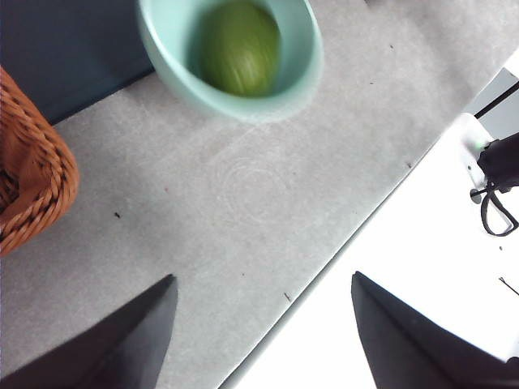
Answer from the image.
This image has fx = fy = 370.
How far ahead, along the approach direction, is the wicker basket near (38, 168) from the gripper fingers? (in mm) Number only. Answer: 117
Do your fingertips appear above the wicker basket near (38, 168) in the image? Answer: no
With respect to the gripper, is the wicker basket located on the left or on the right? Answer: left
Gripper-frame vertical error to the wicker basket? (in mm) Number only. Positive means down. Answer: -6
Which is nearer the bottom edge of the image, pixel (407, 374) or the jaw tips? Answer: pixel (407, 374)
